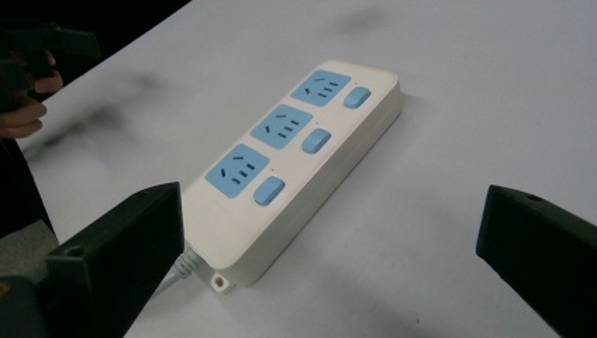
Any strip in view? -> yes
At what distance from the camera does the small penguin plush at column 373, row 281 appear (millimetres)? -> I'd need a view that shows the small penguin plush, and this one doesn't.
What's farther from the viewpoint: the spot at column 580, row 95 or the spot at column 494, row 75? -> Between the spot at column 580, row 95 and the spot at column 494, row 75, the object deeper in the scene is the spot at column 494, row 75.
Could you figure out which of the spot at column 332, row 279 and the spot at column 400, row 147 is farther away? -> Comparing how far the spot at column 332, row 279 and the spot at column 400, row 147 are from the camera, the farther is the spot at column 400, row 147.
